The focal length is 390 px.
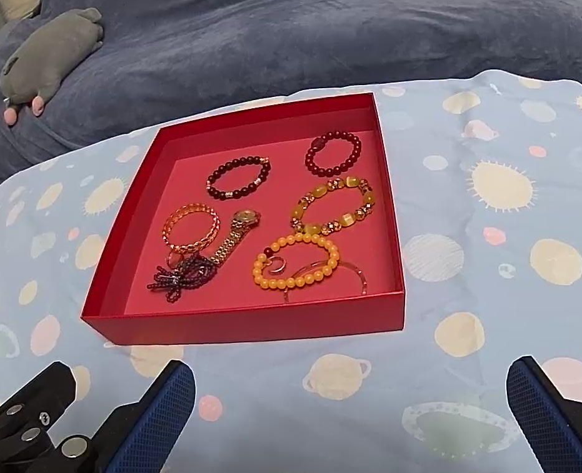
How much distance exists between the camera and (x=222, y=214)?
0.369 m

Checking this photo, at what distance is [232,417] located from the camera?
0.786 ft

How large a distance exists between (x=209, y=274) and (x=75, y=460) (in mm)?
262

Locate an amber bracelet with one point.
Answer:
(334, 206)

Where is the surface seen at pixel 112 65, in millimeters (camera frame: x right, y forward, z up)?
(-524, 948, 484)

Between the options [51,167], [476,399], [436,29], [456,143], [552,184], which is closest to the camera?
[476,399]

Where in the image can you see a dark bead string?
(179, 277)

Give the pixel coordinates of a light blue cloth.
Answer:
(567, 243)

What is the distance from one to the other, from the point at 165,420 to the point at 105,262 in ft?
0.832

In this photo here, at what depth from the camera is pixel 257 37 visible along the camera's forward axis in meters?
0.834

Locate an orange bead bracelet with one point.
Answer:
(295, 259)

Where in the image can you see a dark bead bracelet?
[237, 178]

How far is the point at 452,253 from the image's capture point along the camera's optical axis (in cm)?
28.1

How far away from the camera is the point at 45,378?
12.7 centimetres

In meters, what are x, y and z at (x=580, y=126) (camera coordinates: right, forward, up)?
(0.330, 0.346, 0.137)

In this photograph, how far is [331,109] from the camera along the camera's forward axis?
15.37 inches

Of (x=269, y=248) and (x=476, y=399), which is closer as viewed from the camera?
(x=476, y=399)

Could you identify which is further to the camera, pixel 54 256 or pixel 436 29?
pixel 436 29

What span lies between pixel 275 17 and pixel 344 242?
78.0 centimetres

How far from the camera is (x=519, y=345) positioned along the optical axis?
0.220 meters

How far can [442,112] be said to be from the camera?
0.406 m

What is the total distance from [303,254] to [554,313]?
20.1cm

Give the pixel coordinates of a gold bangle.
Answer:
(190,228)
